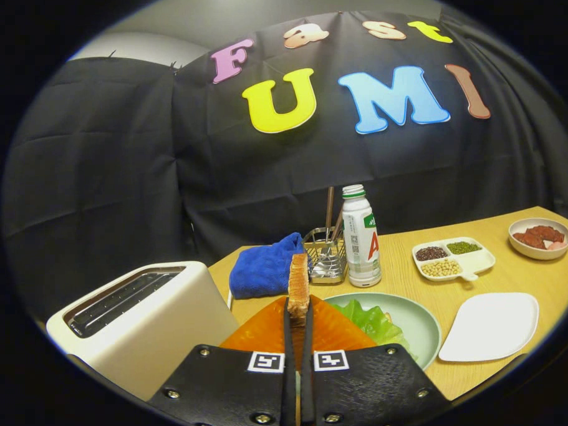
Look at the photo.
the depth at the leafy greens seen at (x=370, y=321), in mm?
208mm
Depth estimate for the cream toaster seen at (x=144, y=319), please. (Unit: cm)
9.9cm
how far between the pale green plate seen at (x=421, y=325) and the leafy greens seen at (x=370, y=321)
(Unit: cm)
7.0cm
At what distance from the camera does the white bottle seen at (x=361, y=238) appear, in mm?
320mm
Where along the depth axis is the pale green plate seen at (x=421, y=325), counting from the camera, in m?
0.169m
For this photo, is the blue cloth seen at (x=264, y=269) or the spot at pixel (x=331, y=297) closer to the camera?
The spot at pixel (x=331, y=297)
